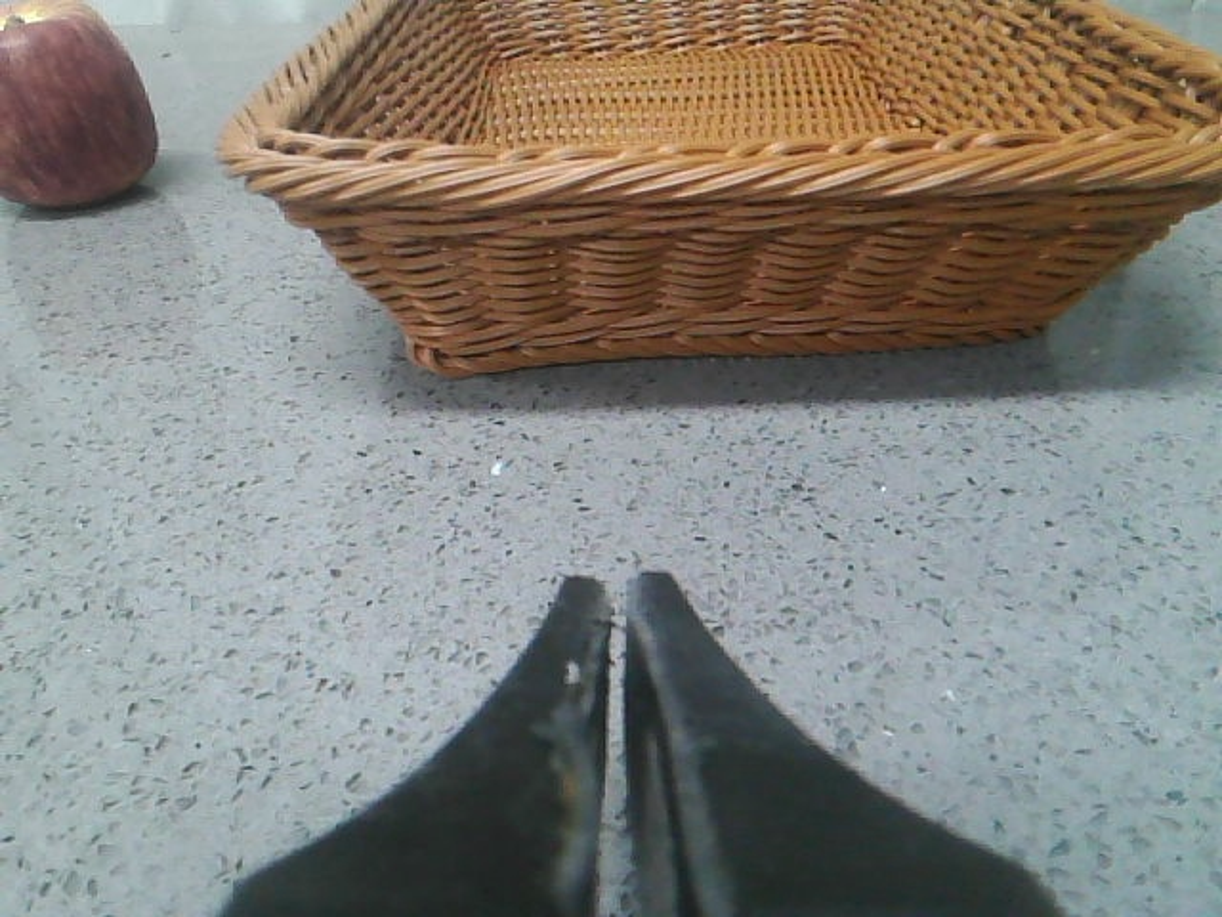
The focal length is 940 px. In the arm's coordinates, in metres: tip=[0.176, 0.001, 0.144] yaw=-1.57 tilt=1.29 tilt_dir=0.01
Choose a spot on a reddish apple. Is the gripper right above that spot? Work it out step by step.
Reddish apple: at (73, 106)
Where the gripper would land: (605, 858)
Offset right in the picture: about -0.185 m
Offset up in the picture: about 0.250 m
Picture right, in the arm's axes = (cos(yaw), sin(yaw)) = (cos(-1.57), sin(-1.57)) = (0.001, -1.000)
Picture up, in the arm's axes = (-sin(yaw), cos(yaw)) = (1.000, 0.001)
Move = offset right * picture right + offset up * picture up = -0.185 * (0.001, -1.000) + 0.250 * (1.000, 0.001) = (0.250, 0.185) m
Goal = tip + move = (0.176, 0.001) + (0.250, 0.185) = (0.426, 0.186) m
Length of the move = sqrt(0.250^2 + 0.185^2) = 0.311 m
Lined up (within 0.02 m)? 0.311 >= 0.02, so no
